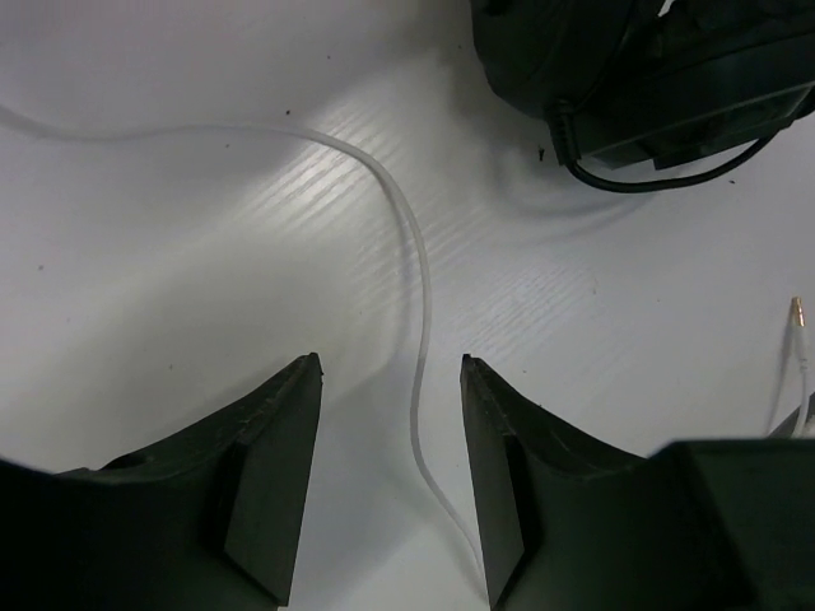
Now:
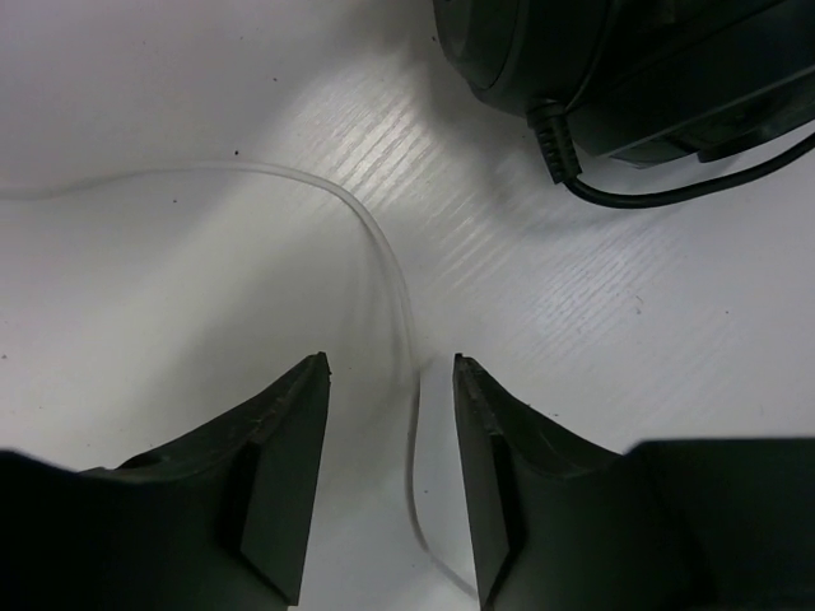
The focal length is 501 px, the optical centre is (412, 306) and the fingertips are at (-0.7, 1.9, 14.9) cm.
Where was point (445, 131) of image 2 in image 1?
[461, 124]
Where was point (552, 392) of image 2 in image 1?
[523, 351]
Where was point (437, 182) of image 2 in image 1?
[448, 164]
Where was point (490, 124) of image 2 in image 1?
[498, 122]
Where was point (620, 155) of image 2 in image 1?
[602, 155]
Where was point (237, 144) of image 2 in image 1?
[289, 106]
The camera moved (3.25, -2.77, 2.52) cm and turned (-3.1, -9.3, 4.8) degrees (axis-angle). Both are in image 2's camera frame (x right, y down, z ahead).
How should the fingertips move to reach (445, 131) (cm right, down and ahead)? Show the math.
Match in image 1: (461, 124)
Lens distortion: small
With the camera's turn undone = (461, 124) rotated by (3.1, 9.3, -4.8) degrees = (530, 80)
Parallax in x = 530 - 445 = 85 px
Pixels from centre = 530 - 412 = 118 px
Depth = (focal length * move right - pixels from centre * move ahead) / parallax = (501 * 3.25 - 118 * 2.52) / 85 = (1628.25 - 297.36) / 85 = 1330.89 / 85 = 15.7 cm
Right of the camera = (x - centre x) * depth / focal length = (445 - 412) * 15.7 / 501 = 1.0 cm
Down from the camera = (y - centre y) * depth / focal length = (131 - 306) * 15.7 / 501 = -5.5 cm
Offset = (right, down, depth) - fingertips = (1.0, -5.5, 15.7) - (-0.7, 1.9, 14.9) = (1.7, -7.4, 0.8) cm
Between the fingers? no
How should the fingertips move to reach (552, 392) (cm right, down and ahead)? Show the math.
Match in image 1: (523, 351)
Lens distortion: small
With the camera's turn undone = (523, 351) rotated by (3.1, 9.3, -4.8) degrees = (614, 312)
Parallax in y = 312 - 392 = -80 px
Pixels from centre = 312 - 306 = 6 px
Depth = (focal length * move down - pixels from centre * move ahead) / parallax = (501 * (-2.77) - 6 * 2.52) / (-80) = (-1387.77 - 15.12) / (-80) = -1402.89 / (-80) = 17.5 cm
Right of the camera = (x - centre x) * depth / focal length = (552 - 412) * 17.5 / 501 = 4.9 cm
Down from the camera = (y - centre y) * depth / focal length = (392 - 306) * 17.5 / 501 = 3.0 cm
Offset = (right, down, depth) - fingertips = (4.9, 3.0, 17.5) - (-0.7, 1.9, 14.9) = (5.6, 1.1, 2.6) cm
Between the fingers? no
